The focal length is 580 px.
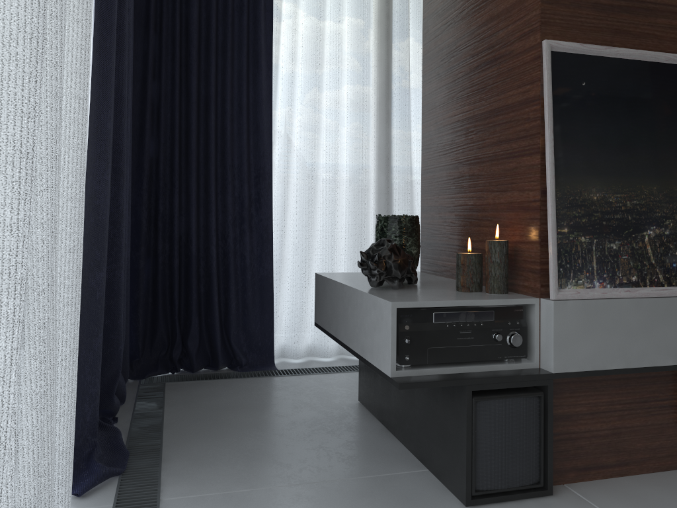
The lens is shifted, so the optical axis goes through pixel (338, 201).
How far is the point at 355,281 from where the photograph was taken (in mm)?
1949

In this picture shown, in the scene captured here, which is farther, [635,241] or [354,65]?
[354,65]

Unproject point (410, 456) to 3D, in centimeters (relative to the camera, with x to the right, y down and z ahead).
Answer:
(22, 77, 176)

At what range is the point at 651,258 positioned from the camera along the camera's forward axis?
1.64m

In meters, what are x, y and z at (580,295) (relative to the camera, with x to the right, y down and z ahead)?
(0.64, 0.25, 1.55)

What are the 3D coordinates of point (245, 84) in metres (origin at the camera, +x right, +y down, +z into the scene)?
(-0.44, -0.56, 2.77)

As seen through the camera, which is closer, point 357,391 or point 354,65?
point 357,391

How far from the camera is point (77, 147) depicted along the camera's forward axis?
4.16ft

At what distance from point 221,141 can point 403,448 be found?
1627mm

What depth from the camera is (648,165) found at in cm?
166

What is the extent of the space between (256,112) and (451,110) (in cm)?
107

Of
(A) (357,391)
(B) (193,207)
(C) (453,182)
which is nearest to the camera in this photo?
(C) (453,182)

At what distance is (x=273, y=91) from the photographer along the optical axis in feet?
9.38

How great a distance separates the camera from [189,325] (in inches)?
105

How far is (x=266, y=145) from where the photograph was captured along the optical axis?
2809 millimetres

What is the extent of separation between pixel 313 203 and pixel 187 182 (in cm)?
62

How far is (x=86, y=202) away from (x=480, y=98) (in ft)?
4.04

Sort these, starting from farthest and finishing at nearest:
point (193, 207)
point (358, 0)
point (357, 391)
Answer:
point (358, 0), point (193, 207), point (357, 391)

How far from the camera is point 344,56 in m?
3.06

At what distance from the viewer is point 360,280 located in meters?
1.99

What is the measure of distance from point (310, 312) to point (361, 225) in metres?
0.51

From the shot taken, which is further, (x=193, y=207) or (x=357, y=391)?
(x=193, y=207)

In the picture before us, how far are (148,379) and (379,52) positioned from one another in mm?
1969
